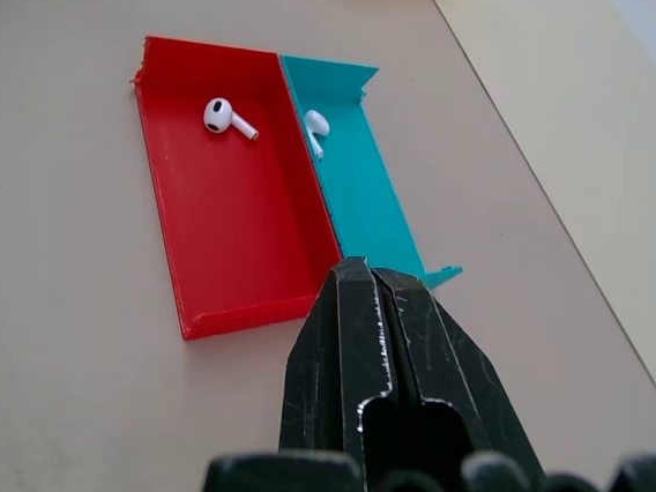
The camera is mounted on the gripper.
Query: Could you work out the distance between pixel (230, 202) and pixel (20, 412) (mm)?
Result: 127 millimetres
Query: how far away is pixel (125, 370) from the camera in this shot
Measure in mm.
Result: 186 millimetres
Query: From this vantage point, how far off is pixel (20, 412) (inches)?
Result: 6.5 inches
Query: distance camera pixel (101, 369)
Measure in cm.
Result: 18.3 centimetres
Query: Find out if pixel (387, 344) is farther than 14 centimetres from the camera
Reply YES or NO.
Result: NO
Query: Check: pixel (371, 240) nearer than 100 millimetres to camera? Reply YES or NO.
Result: NO
